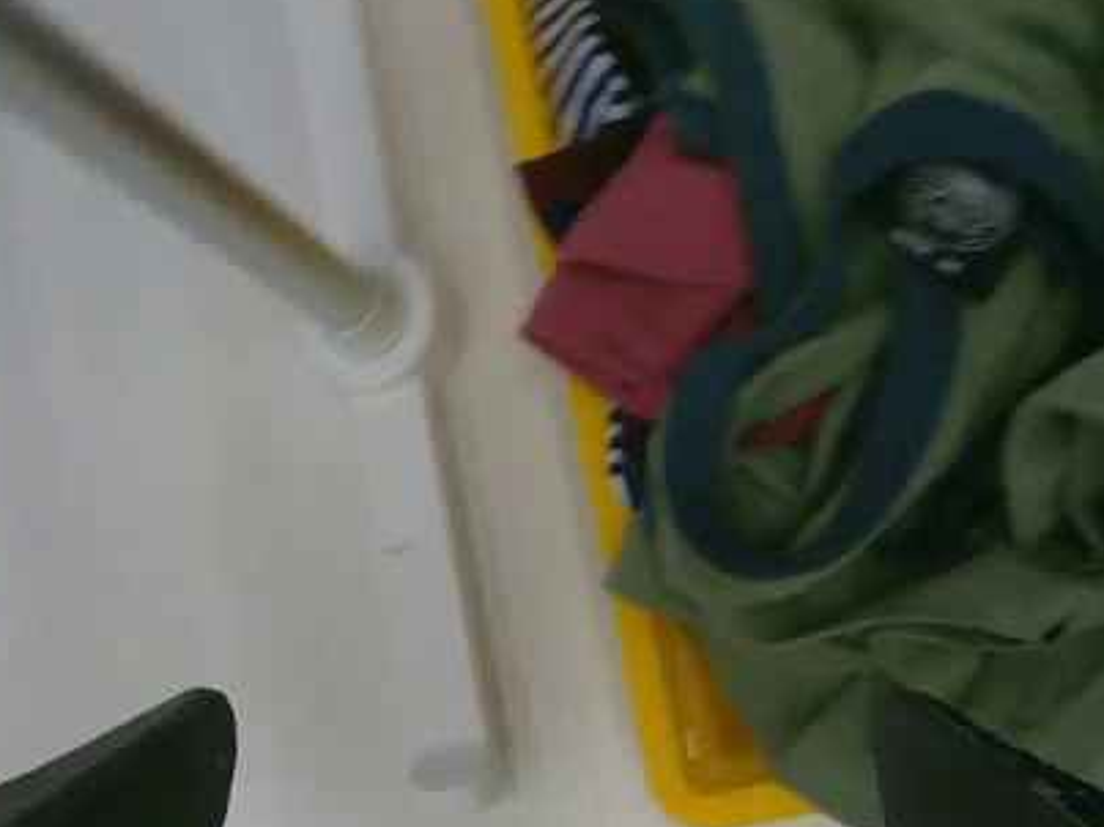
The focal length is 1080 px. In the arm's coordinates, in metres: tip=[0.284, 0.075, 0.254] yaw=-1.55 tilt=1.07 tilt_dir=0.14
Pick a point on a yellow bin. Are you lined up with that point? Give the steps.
Yellow bin: at (708, 776)
Where the gripper would land if lowered straight down: (686, 733)
Gap right in the picture: about 0.006 m
Gap up in the picture: about -0.013 m
Picture right, in the arm's axes = (cos(yaw), sin(yaw)) = (cos(-1.55), sin(-1.55)) = (0.021, -1.000)
Picture up, in the arm's axes = (-sin(yaw), cos(yaw)) = (1.000, 0.021)
Move = gap right * picture right + gap up * picture up = 0.006 * (0.021, -1.000) + (-0.013) * (1.000, 0.021) = (-0.013, -0.006) m
New position = tip + move = (0.284, 0.075) + (-0.013, -0.006) = (0.271, 0.069) m
Length of the move = sqrt((-0.013)^2 + (-0.006)^2) = 0.014 m
Lined up (within 0.02 m)? 0.014 < 0.02, so yes
